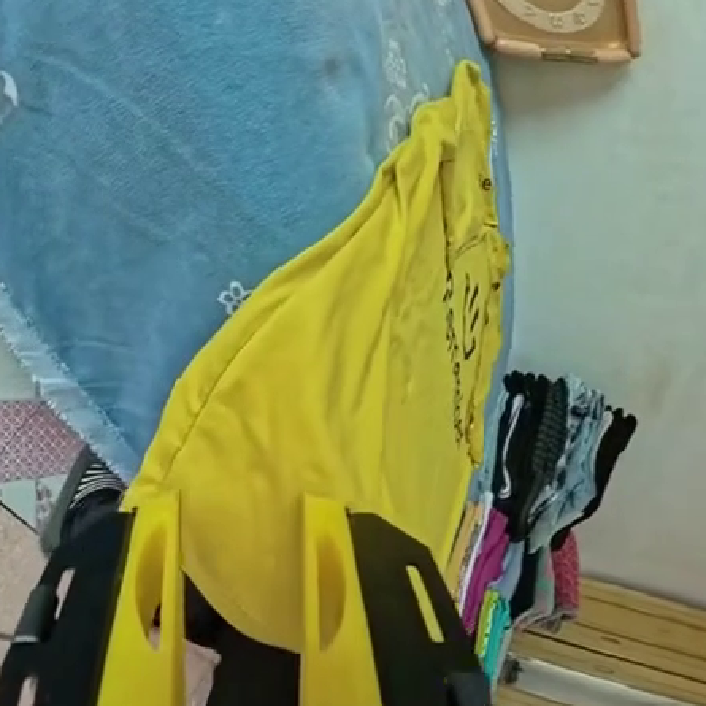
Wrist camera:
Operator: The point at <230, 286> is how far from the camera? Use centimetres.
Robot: The camera is 25.7 centimetres from the point at <230, 286>.
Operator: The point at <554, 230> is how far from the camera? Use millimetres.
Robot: 1221 millimetres, roughly.
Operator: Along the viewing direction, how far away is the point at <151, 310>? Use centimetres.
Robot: I'd estimate 28.9 centimetres.
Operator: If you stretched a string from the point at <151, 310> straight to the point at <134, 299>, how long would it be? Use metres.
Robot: Roughly 0.016 metres in a straight line.
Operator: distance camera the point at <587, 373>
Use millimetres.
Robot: The depth is 1423 millimetres.
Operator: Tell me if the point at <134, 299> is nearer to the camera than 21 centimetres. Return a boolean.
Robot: False
